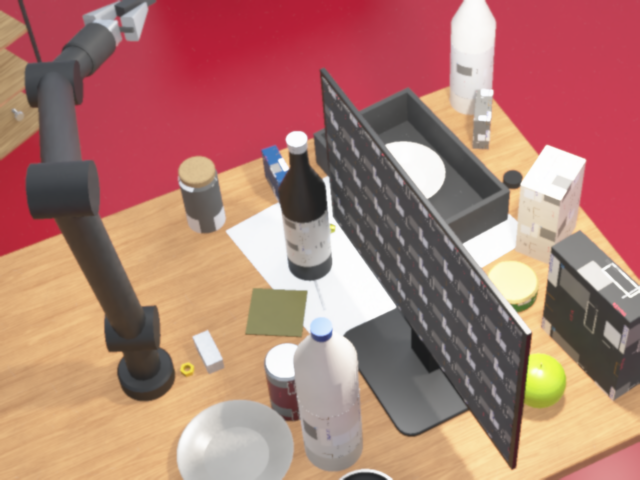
How far does the jar at <201, 195> sit from pixel <184, 210> in m? Tell me briefly. -> About 0.13 m apart.
Would you say the bottle at <328, 397> sits under 0.7 m away from the camera? (yes/no) -> no
How far from the camera would you say the box at <594, 313> is in m? Tell me briefly. -> It's 1.83 m away.
How far is it from the box at <594, 313> over to the can at <516, 284> in m? Tell me briefly. -> The distance is about 0.21 m.
